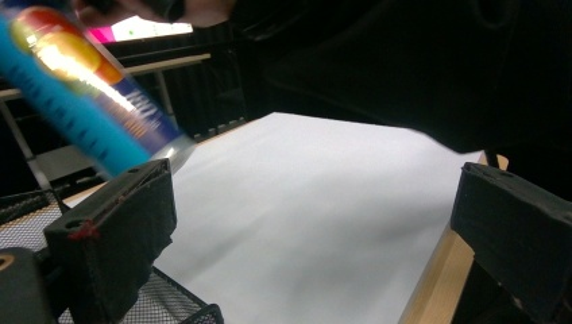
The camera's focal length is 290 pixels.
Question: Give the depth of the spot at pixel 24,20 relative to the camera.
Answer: 0.179 m

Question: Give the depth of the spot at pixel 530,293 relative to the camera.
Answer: 0.068 m

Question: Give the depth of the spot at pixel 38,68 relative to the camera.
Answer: 0.178 m

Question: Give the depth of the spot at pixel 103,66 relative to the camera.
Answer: 0.192 m

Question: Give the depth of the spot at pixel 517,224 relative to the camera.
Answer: 0.070 m

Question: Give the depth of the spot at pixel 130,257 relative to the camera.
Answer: 0.070 m

